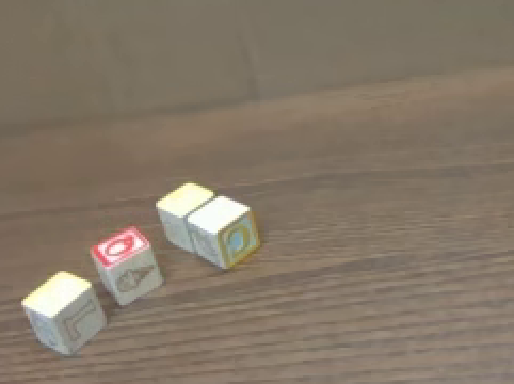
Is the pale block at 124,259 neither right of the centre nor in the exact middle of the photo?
Yes.
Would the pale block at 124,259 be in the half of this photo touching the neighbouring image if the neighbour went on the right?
No.
